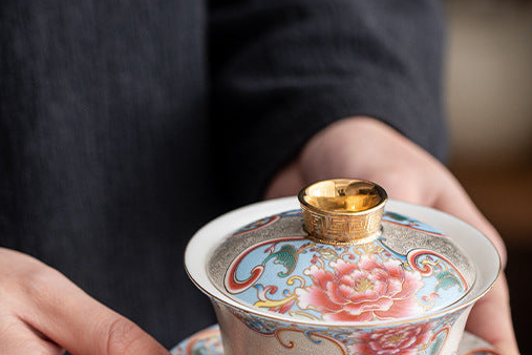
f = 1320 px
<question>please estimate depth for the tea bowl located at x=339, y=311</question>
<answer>around 15.2 in</answer>
